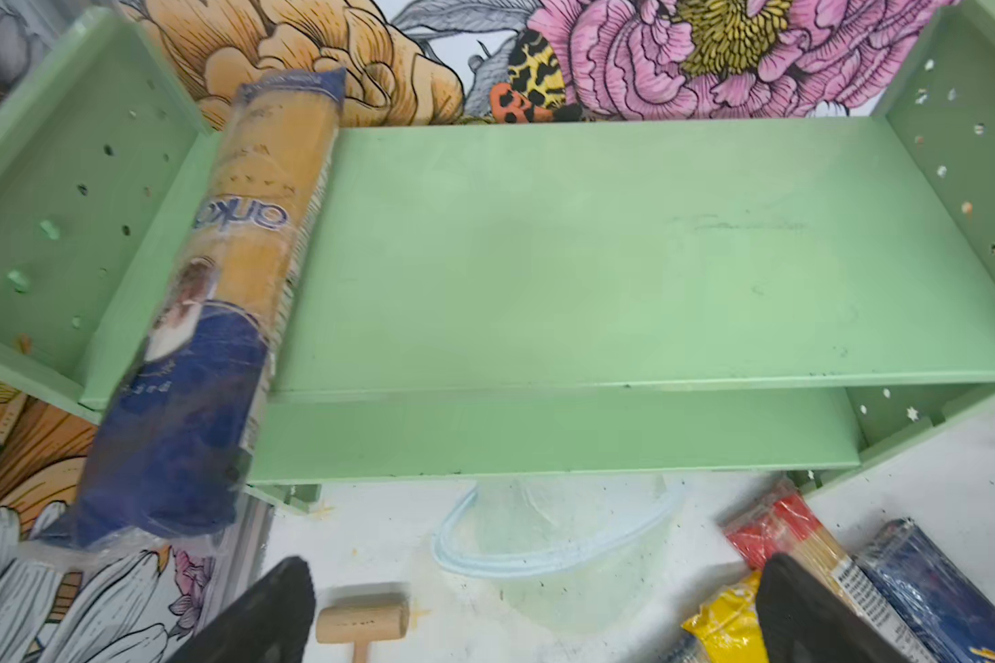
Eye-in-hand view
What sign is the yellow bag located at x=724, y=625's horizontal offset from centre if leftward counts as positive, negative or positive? negative
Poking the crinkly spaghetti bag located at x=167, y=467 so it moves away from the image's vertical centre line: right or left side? right
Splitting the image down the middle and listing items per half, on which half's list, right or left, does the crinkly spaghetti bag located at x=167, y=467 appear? left
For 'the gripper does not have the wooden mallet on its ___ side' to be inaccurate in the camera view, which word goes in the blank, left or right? left
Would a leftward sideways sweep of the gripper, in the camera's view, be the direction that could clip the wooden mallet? yes
